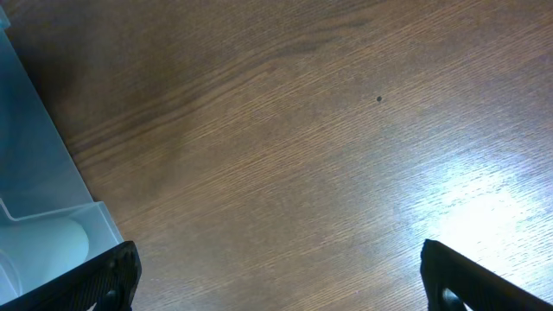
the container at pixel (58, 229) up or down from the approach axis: Down.
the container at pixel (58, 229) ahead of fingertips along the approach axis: 134 millimeters.
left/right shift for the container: Left 203 millimeters.
